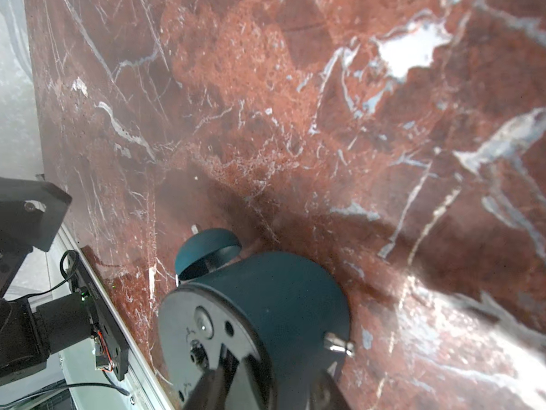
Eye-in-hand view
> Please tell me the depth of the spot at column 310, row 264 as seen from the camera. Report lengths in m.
Roughly 0.142 m from the viewpoint.
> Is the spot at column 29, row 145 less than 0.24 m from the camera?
no
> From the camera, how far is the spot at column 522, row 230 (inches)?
Estimated at 3.6 in.
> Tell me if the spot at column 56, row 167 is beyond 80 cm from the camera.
no
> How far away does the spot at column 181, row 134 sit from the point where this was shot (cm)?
The depth is 20.6 cm.
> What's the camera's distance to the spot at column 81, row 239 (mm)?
Close to 436 mm.
